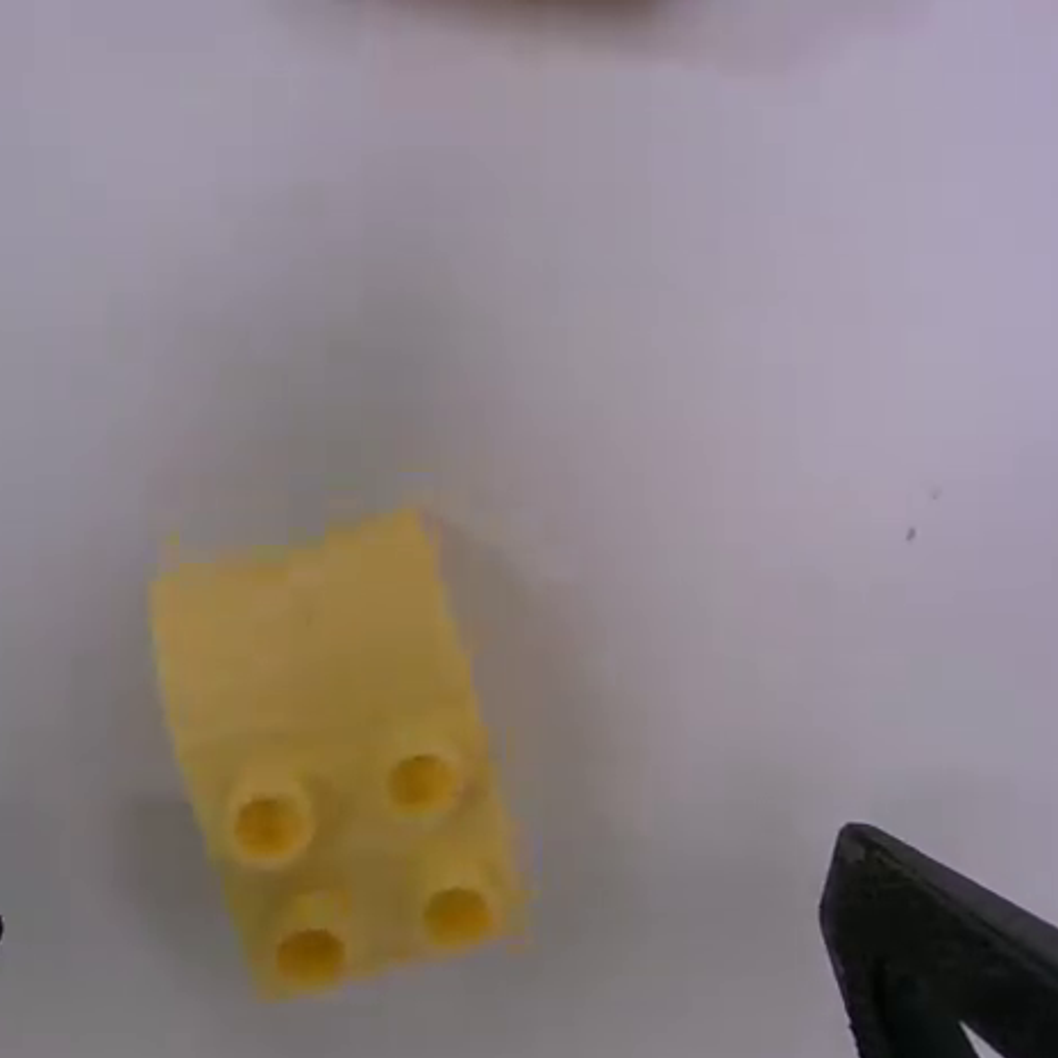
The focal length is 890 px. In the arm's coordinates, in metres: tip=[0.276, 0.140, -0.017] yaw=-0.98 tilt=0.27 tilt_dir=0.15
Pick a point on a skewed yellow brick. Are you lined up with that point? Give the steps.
Skewed yellow brick: pixel (334, 707)
Spot straight below the gripper: (406, 881)
Offset right in the image ~ -0.006 m
Offset up in the image ~ 0.021 m
Image right, in the arm's axes = (cos(yaw), sin(yaw)) = (cos(-0.98), sin(-0.98)) = (0.557, -0.830)
Image up, in the arm's axes = (-sin(yaw), cos(yaw)) = (0.830, 0.557)
Move = offset right * image right + offset up * image up = -0.006 * (0.557, -0.830) + 0.021 * (0.830, 0.557) = (0.014, 0.017) m
Goal = tip + move = (0.276, 0.140) + (0.014, 0.017) = (0.290, 0.157) m
Distance to move = sqrt(0.014**2 + 0.017**2) = 0.022 m
Lined up (within 0.02 m)? 0.022 >= 0.02, so no
